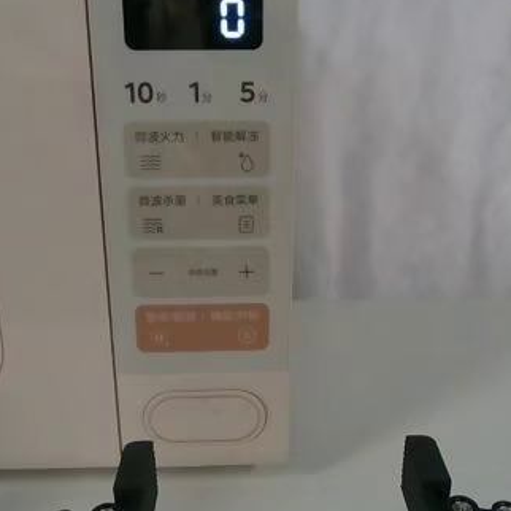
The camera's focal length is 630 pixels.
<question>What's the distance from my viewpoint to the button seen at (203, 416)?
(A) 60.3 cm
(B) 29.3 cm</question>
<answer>(B) 29.3 cm</answer>
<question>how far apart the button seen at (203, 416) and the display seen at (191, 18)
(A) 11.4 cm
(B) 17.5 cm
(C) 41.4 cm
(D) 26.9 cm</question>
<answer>(B) 17.5 cm</answer>
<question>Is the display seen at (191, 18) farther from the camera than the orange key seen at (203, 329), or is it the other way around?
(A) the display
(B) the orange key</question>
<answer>(B) the orange key</answer>
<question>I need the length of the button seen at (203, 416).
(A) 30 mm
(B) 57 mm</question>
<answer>(B) 57 mm</answer>
